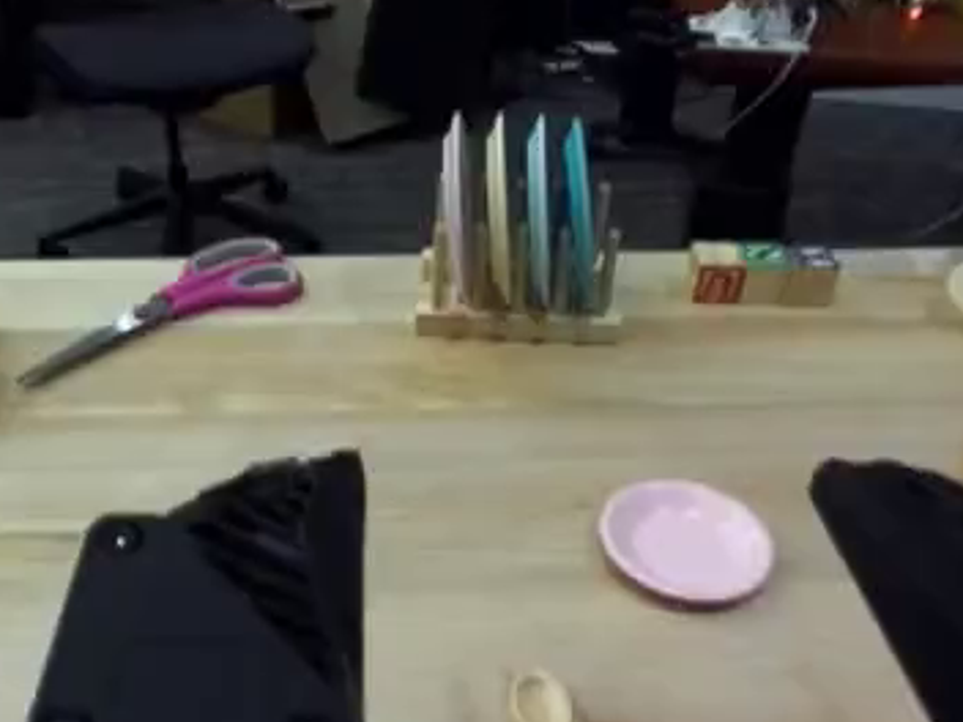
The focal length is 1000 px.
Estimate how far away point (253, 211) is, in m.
2.42
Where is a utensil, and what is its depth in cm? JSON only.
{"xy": [239, 274], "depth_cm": 65.7}
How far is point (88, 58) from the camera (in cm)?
196.3
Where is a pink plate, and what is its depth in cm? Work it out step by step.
Pixel: (688, 540)
Opposite edges: (607, 501), (763, 580)
Size in pixels = sqrt((763 - 607)**2 + (580 - 501)**2) = 175 px
Actual size ~ 7.8 cm
Depth = focal length * actual size / size in pixels = 1000 * 7.8 / 175 = 44.6 cm
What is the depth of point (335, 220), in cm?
262.3
